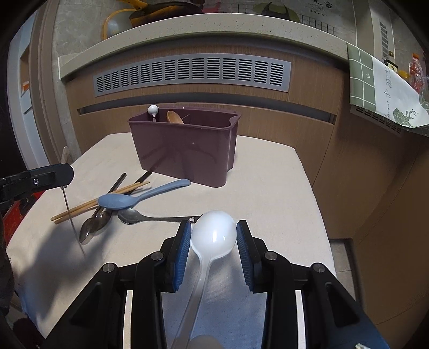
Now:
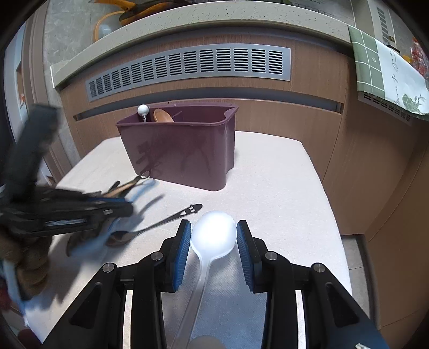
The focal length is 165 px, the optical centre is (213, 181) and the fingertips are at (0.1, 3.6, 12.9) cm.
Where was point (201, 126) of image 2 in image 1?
[208, 130]
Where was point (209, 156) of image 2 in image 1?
[213, 156]
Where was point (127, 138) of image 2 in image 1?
[137, 135]
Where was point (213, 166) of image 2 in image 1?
[216, 166]
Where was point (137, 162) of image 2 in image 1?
[143, 157]
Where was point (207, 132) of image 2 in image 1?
[214, 135]
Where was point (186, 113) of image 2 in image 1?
[194, 116]
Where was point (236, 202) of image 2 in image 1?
[235, 200]
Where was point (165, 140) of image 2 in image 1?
[173, 140]
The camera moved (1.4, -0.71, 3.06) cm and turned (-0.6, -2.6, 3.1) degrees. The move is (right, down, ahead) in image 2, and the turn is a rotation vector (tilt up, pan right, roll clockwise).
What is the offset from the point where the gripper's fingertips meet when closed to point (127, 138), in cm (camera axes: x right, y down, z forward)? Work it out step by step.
In image 1: (137, 135)
Lens distortion: too large to triangulate
Estimated depth ≈ 23.3 cm
Right of the camera ≈ -13.7 cm
Down from the camera ≈ -6.9 cm
Offset = (right, down, depth) − fingertips = (-13.7, -6.9, 23.3) − (0.1, 3.6, 12.9) = (-13.8, -10.5, 10.4) cm
Would the fingertips close on that exact spot? no
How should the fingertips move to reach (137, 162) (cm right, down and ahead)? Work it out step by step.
In image 1: (143, 157)
Lens distortion: too large to triangulate
Estimated depth ≈ 26.3 cm
Right of the camera ≈ -13.1 cm
Down from the camera ≈ -3.4 cm
Offset = (right, down, depth) − fingertips = (-13.1, -3.4, 26.3) − (0.1, 3.6, 12.9) = (-13.2, -7.0, 13.4) cm
Would the fingertips close on that exact spot? no
